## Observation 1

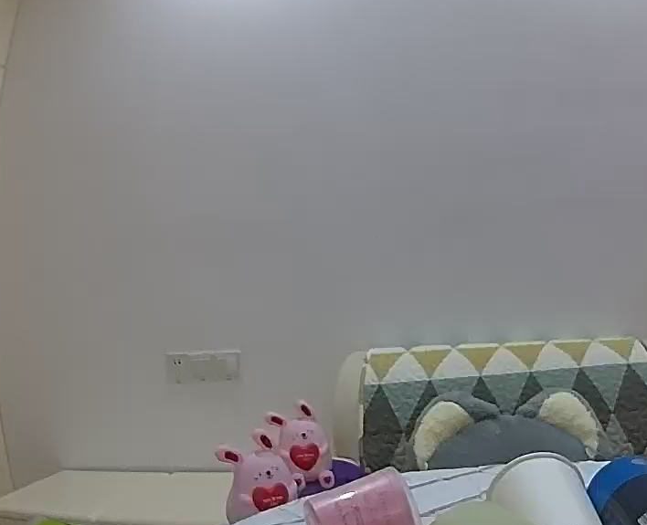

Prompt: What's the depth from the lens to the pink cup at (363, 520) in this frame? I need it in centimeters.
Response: ~33 centimetres

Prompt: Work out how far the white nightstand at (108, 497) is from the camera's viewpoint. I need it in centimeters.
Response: ~134 centimetres

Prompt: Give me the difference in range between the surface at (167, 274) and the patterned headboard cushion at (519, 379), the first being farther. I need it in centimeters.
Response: ~46 centimetres

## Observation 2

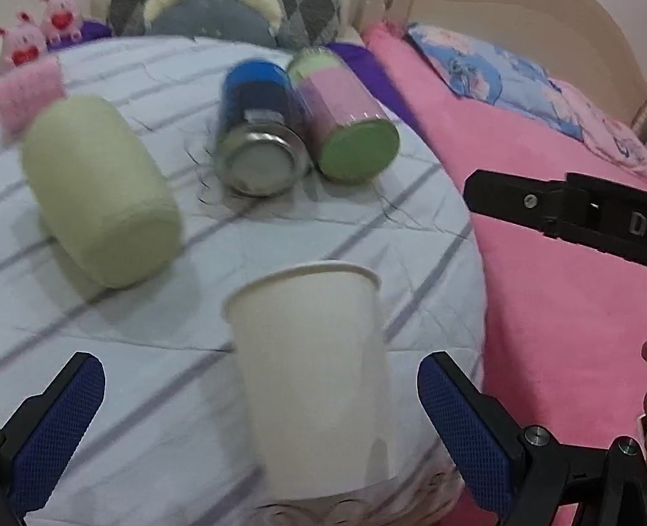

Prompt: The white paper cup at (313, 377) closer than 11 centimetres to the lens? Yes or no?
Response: no

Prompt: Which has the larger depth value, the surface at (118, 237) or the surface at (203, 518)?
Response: the surface at (118, 237)

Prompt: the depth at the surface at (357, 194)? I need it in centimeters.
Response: ~29 centimetres

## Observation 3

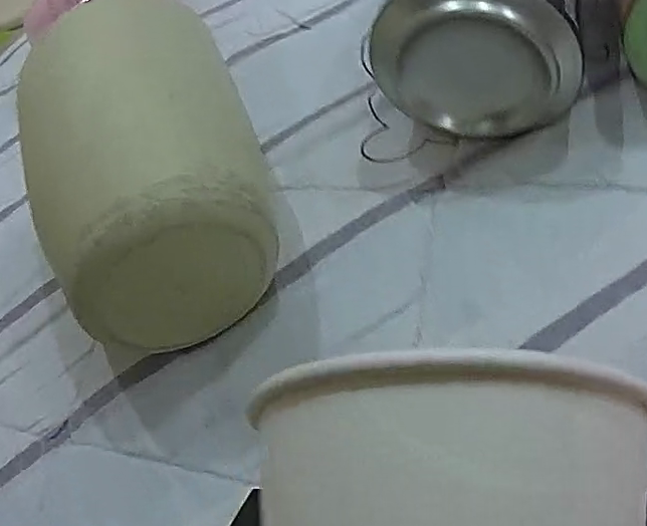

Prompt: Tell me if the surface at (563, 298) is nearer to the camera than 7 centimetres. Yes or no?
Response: no

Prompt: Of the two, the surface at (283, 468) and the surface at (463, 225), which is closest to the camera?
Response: the surface at (283, 468)

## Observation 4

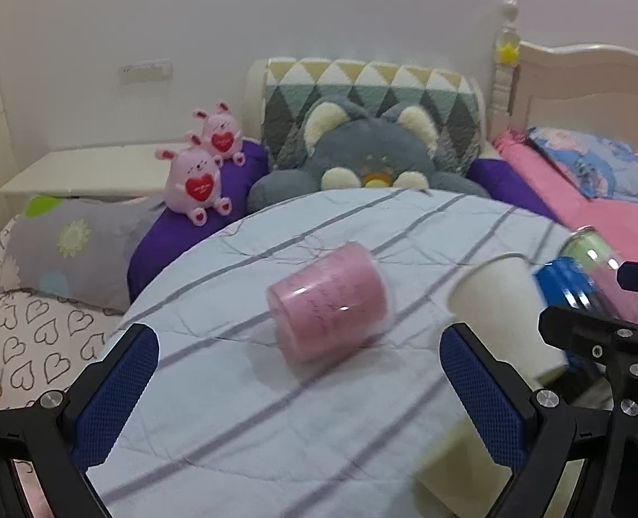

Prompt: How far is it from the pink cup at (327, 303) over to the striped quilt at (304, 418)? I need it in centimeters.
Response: ~7 centimetres

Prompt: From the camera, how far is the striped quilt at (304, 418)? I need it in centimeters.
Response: ~19 centimetres

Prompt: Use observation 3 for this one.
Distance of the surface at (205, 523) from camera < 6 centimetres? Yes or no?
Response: no

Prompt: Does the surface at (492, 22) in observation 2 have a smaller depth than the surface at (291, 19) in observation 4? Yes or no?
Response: no

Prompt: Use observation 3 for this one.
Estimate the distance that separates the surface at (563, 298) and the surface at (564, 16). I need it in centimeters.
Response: ~8 centimetres

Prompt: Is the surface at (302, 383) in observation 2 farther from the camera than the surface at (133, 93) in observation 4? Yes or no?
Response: no

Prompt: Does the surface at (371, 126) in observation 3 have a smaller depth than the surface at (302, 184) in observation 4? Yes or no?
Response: yes

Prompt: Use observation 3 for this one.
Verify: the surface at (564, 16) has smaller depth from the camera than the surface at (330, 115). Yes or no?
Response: yes

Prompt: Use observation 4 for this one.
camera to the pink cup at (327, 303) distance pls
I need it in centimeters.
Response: ~20 centimetres

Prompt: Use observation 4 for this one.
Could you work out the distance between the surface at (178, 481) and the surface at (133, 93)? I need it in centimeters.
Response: ~133 centimetres

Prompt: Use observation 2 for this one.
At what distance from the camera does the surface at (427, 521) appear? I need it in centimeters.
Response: ~19 centimetres

